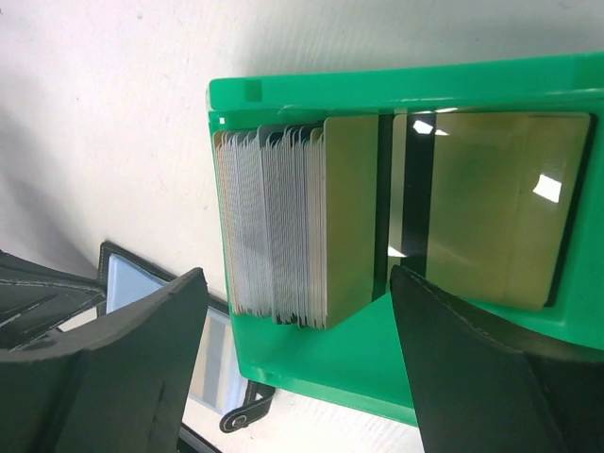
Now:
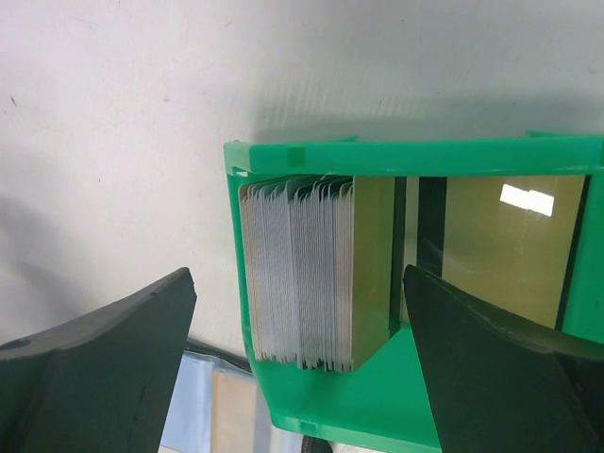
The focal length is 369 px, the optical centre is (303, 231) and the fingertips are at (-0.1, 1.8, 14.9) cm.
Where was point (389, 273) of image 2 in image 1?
[372, 228]
